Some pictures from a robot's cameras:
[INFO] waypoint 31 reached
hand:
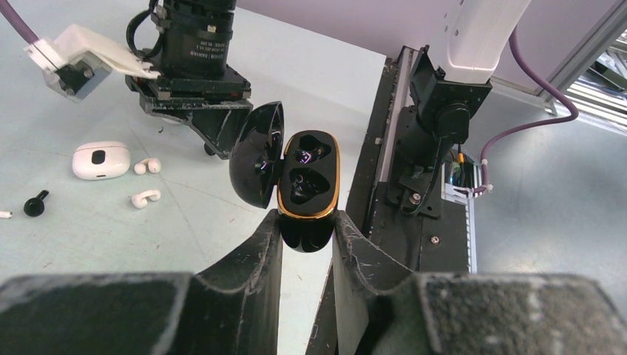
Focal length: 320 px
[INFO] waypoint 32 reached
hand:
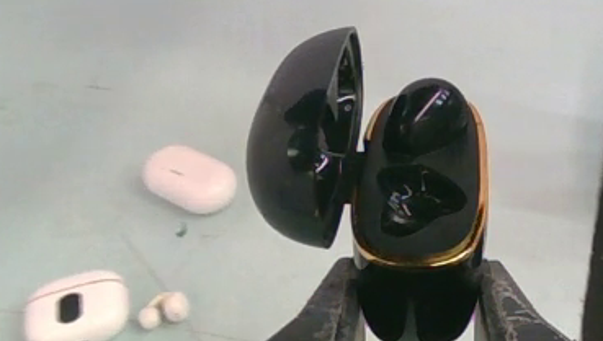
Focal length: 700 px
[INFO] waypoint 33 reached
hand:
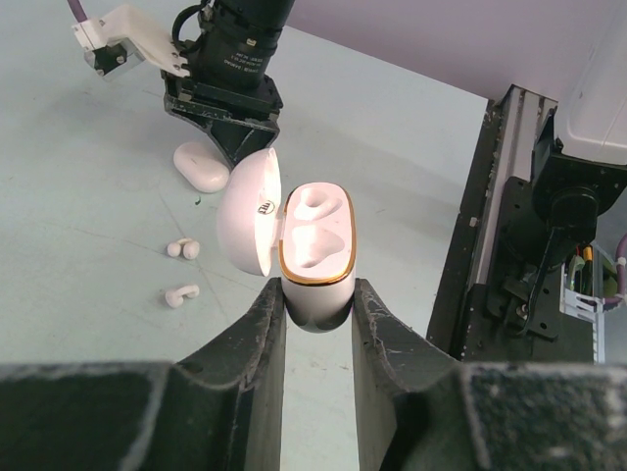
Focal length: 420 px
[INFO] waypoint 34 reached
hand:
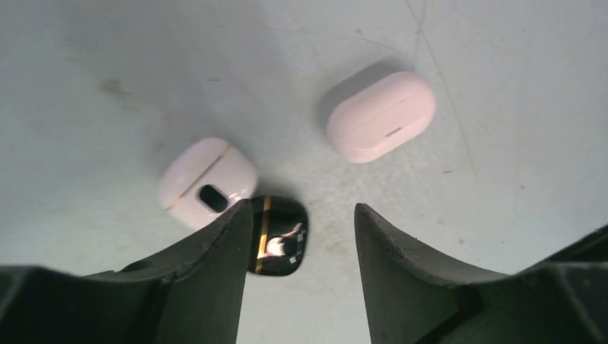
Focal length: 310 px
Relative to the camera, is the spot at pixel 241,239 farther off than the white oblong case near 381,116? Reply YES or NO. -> NO
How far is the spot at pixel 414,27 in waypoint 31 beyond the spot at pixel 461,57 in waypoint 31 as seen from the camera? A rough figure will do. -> About 32 cm further away.
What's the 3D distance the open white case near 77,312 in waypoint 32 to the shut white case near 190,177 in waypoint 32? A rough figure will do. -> That's roughly 11 cm.
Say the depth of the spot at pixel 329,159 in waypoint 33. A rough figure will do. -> It's 48 cm away.
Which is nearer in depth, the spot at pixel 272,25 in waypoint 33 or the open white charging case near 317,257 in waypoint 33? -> The open white charging case near 317,257 in waypoint 33, by the look of it.
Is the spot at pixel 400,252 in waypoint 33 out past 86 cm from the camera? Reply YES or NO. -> NO
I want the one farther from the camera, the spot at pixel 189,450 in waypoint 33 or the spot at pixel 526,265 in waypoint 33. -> The spot at pixel 526,265 in waypoint 33, it's more distant.
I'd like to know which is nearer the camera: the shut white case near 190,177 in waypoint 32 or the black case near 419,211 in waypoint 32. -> The black case is the nearer one.
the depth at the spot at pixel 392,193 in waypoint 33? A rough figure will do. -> Its depth is about 47 cm.
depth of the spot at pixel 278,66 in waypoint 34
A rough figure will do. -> I'd estimate 18 cm.
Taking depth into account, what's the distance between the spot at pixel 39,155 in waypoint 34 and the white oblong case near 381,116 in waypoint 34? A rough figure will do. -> Straight line: 20 cm.
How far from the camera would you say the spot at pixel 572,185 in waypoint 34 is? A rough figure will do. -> 23 cm, roughly.
